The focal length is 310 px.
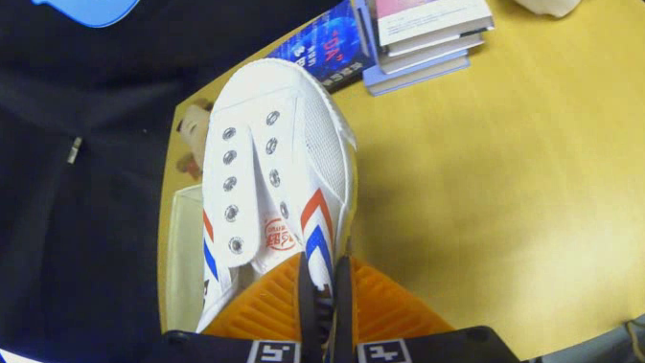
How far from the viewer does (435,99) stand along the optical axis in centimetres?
42.3

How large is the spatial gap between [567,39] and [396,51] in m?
0.274

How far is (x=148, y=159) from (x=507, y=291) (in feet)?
3.855

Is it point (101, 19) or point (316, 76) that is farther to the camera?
point (101, 19)

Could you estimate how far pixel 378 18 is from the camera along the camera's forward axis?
1.321 ft

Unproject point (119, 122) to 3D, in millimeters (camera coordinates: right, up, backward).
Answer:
(-741, 215, -954)

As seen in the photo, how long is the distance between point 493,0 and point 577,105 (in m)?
0.272

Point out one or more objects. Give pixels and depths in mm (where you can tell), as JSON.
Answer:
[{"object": "lace-less white sneaker", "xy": [273, 159]}, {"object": "pale wooden table", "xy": [550, 178], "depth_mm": 306}, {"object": "dark blue book", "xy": [329, 49], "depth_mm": 480}]

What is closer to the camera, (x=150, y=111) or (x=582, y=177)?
(x=582, y=177)

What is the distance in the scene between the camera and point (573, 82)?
301mm

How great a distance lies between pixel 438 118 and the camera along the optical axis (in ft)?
1.358

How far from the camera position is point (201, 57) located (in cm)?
78.1

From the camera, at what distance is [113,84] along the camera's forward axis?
79.9 centimetres

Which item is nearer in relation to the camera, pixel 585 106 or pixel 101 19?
pixel 585 106

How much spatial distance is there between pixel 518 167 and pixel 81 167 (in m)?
1.226

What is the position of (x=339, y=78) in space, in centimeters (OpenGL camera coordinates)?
(2.7, 18.9, -47.6)

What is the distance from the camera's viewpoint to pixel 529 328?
270 millimetres

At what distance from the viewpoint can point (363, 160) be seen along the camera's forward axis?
466 millimetres
